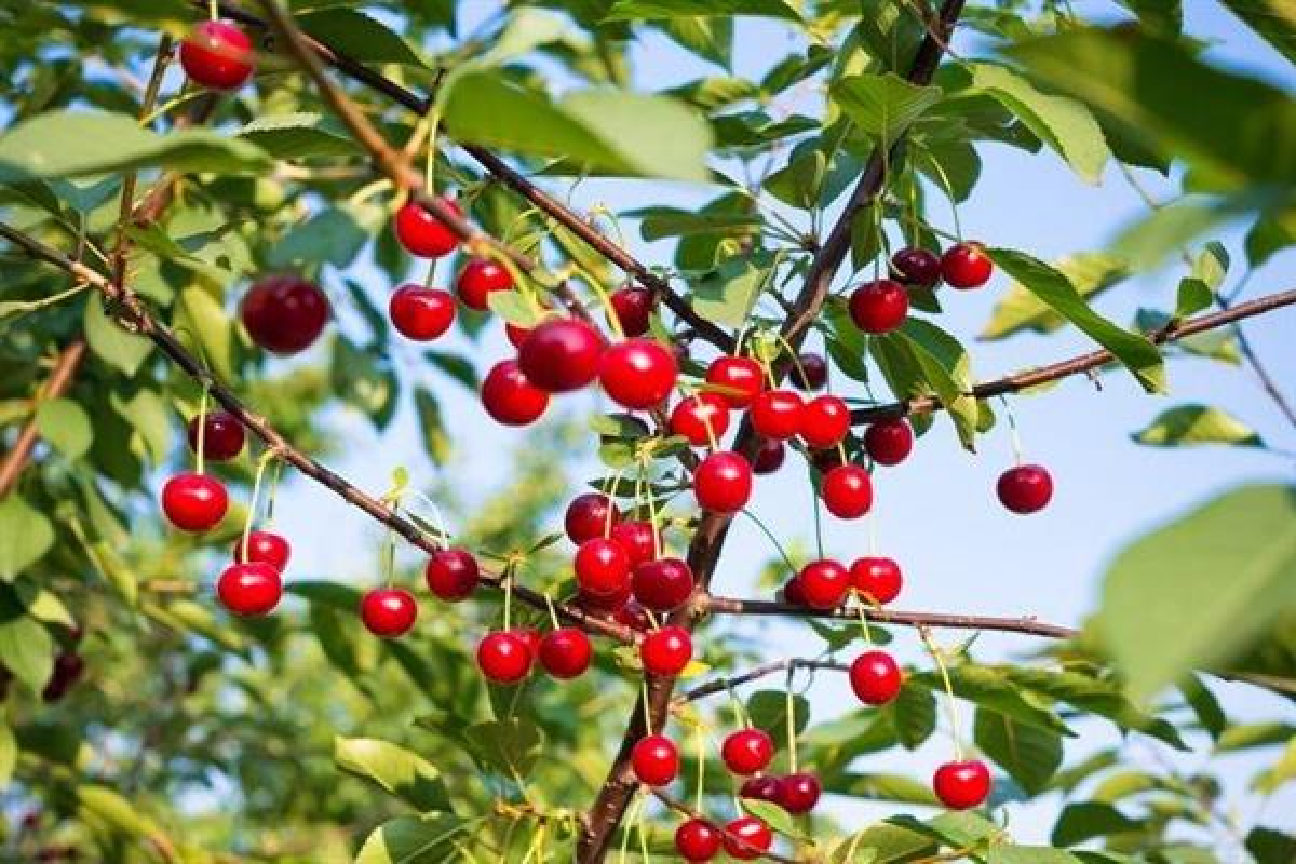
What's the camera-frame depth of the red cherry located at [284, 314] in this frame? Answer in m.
It's 0.562 m away.
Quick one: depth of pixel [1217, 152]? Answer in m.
Around 0.416 m.
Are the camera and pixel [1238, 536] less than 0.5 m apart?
Yes.
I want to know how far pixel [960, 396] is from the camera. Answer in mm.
It's roughly 726 mm from the lens.
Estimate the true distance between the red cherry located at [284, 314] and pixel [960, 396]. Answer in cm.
Close to 24.5 cm.
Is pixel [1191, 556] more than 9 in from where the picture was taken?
Yes.
